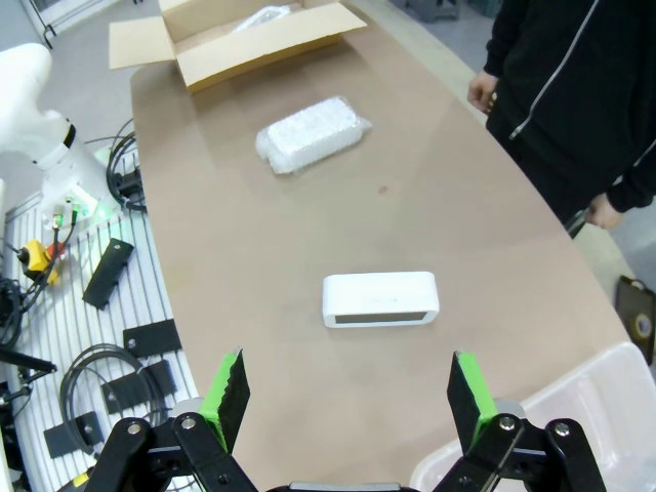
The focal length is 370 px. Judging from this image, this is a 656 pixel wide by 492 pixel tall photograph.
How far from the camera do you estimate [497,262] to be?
50.3 cm

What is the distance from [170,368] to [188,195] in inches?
11.84

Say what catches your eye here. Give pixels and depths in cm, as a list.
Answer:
- bare white unwrapped clock (379, 297): 41.4 cm
- cardboard box (261, 46): 57.3 cm

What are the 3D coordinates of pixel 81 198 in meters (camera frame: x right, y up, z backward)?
(-0.553, 0.126, -0.699)

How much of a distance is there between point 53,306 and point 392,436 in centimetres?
73.0

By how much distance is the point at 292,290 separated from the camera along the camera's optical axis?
19.64 inches

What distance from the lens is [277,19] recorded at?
614 mm

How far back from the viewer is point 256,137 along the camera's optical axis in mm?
622

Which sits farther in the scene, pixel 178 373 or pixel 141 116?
pixel 141 116

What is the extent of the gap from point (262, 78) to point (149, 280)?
0.465 metres

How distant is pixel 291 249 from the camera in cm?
52.6

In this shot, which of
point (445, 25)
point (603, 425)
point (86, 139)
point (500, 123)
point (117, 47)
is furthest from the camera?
point (445, 25)

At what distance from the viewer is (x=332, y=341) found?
0.467 m

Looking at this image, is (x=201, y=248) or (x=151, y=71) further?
(x=151, y=71)

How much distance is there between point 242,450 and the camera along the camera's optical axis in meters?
0.411

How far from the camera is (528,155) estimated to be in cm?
67.3

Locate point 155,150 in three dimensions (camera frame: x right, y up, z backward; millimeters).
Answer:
(-324, 196, -628)

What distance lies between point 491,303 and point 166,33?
2.672ft
